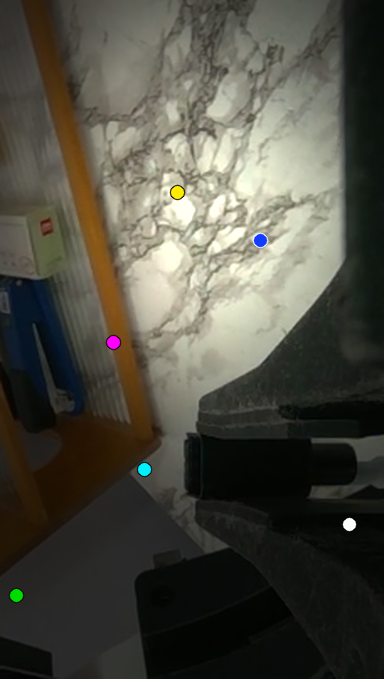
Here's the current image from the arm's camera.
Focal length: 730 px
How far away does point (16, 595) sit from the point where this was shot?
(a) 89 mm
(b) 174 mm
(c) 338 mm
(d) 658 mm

d

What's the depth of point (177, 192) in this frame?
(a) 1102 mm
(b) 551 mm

b

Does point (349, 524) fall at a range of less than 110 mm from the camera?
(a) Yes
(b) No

a

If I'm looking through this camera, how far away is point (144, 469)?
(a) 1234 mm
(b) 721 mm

b

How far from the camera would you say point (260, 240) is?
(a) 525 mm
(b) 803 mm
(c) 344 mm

a

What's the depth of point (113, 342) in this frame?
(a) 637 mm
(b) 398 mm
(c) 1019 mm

a

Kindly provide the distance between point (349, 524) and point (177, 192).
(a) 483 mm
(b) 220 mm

a

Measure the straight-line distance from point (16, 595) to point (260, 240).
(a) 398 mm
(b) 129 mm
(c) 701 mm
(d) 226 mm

a

